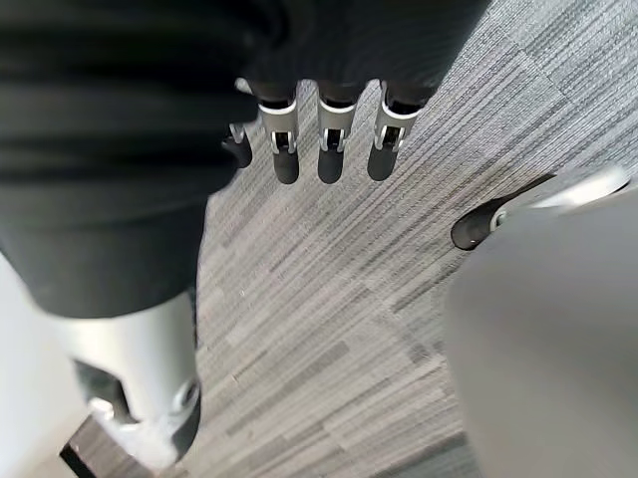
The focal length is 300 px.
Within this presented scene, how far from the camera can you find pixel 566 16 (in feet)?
1.394

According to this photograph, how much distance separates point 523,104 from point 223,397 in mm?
906

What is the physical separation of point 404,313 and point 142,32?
1.994ft

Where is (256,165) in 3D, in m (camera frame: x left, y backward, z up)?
(0.111, -0.617, 0.174)

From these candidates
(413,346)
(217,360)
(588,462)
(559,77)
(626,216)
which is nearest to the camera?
(588,462)

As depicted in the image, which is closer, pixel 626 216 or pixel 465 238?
pixel 626 216

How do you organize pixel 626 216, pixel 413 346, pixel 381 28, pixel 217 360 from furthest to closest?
pixel 217 360 → pixel 413 346 → pixel 626 216 → pixel 381 28

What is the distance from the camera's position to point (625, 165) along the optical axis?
441 mm

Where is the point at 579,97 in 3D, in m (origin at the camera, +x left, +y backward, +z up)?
(-0.400, -0.440, 0.228)

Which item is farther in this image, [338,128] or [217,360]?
[217,360]

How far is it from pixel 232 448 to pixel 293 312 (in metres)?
0.480

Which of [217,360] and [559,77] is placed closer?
[559,77]

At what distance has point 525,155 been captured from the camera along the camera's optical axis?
18.74 inches

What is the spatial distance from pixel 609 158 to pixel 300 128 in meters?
0.497

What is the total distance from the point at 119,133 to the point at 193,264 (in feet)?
0.098

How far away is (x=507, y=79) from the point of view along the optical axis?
18.24 inches

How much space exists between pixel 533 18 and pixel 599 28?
0.091 m

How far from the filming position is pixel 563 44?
1.420 ft

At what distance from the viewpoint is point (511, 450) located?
15.0 centimetres

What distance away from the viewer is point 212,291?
0.731 meters

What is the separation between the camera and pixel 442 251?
1.783 ft

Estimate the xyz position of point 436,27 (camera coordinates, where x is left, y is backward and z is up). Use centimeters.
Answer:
(-2.7, -6.3, 4.7)

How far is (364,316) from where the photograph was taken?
62.0 cm
